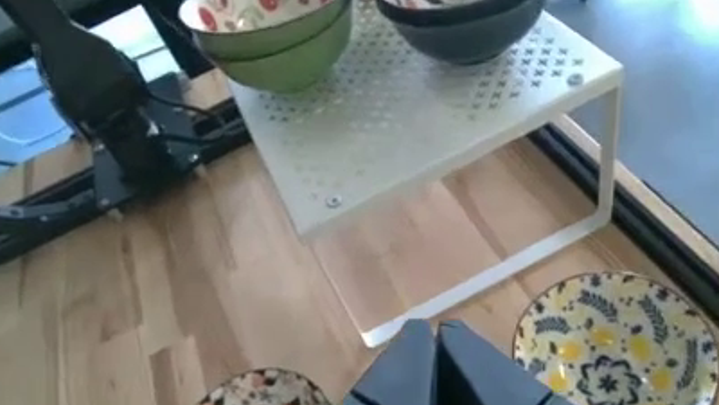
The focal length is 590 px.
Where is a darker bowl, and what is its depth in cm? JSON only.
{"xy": [462, 44], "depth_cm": 36.0}
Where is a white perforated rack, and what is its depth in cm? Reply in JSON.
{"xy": [405, 116], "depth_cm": 39.1}
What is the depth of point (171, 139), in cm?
64.2
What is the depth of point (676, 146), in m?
1.58
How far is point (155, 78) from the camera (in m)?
0.79
